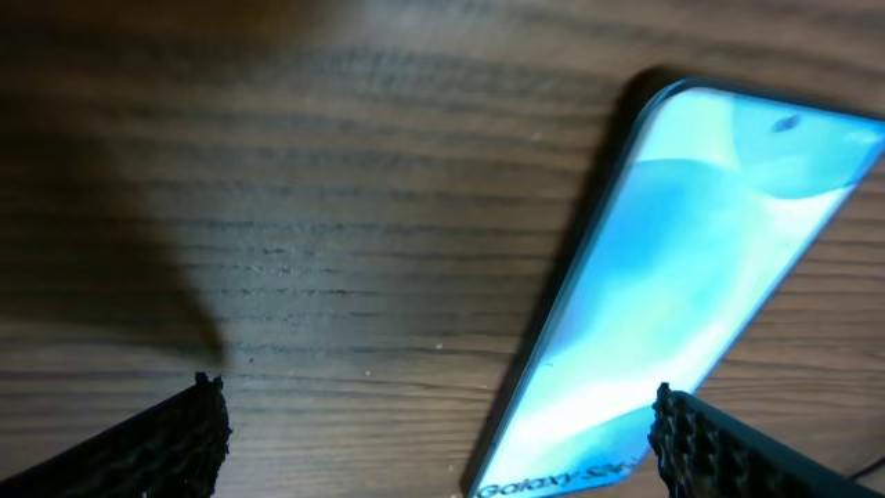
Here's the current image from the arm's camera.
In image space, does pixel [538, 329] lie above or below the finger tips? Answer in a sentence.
In the image, pixel [538, 329] is above the finger tips.
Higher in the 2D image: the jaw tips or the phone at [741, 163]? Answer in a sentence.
The phone at [741, 163] is higher in the 2D image.
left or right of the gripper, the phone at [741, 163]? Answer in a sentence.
In the photo, the phone at [741, 163] is found to the right of the gripper.
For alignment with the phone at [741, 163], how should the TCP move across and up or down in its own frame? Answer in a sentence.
The in-plane displacement from the gripper axis to the phone at [741, 163] amounts to 2.6 inches to the right and 1.8 inches up.
